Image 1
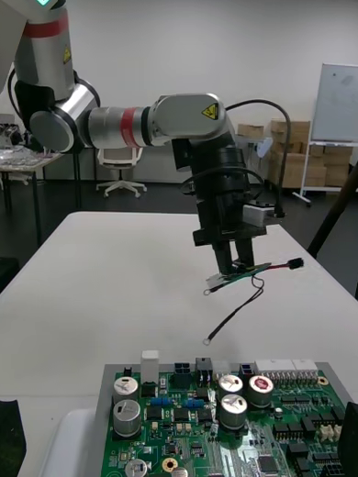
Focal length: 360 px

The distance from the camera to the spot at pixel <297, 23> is 4946 mm.
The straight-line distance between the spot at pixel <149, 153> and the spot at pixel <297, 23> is 2735 mm.
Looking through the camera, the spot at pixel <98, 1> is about 4703 mm away.
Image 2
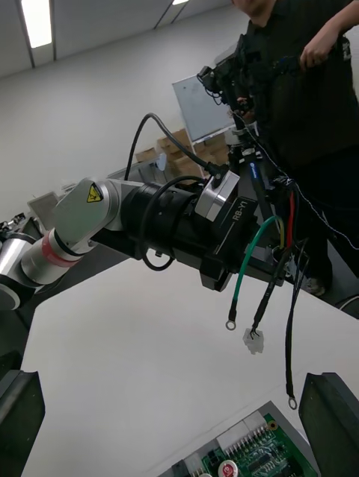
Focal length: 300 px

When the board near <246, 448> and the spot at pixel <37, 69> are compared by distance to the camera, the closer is the board near <246, 448>.
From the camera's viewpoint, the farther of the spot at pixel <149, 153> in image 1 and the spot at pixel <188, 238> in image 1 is the spot at pixel <149, 153> in image 1.
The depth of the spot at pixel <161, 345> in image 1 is 559 mm.
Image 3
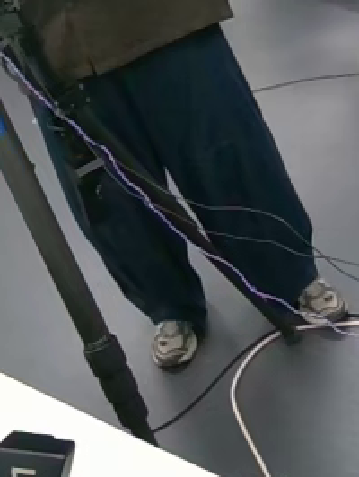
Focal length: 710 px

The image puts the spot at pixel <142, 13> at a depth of 1278 mm.
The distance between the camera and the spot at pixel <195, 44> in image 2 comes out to 5243 mm.
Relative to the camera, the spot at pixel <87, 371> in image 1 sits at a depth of 495 mm.
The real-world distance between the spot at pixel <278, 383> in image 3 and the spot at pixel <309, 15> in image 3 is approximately 2360 mm.
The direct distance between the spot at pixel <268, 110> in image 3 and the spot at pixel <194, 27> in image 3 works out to 1377 mm.
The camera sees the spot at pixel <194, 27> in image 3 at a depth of 1310 mm.
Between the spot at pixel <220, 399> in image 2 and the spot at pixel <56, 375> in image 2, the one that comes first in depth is the spot at pixel <220, 399> in image 2.
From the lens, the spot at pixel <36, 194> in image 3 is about 991 mm away.
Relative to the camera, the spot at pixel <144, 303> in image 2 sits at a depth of 898 mm.
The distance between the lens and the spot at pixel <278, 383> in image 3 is 1522 mm.
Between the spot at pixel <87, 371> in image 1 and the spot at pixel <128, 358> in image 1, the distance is 61 mm.
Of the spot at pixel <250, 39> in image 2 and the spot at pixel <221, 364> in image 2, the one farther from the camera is the spot at pixel <250, 39> in image 2.
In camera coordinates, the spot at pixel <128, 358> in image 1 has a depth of 526 mm.
